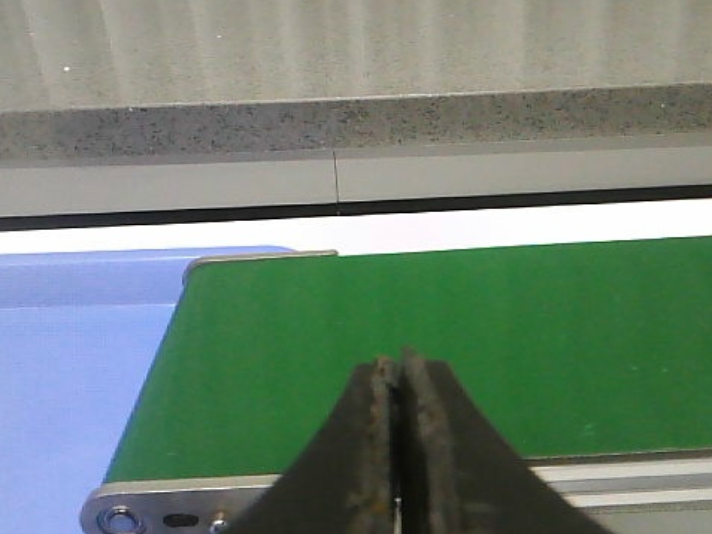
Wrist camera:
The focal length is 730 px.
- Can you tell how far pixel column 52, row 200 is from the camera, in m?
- 0.587 m
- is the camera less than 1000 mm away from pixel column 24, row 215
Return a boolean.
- True
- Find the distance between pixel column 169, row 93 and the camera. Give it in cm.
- 56.3 cm
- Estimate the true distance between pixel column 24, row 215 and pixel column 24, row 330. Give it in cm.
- 16.8 cm
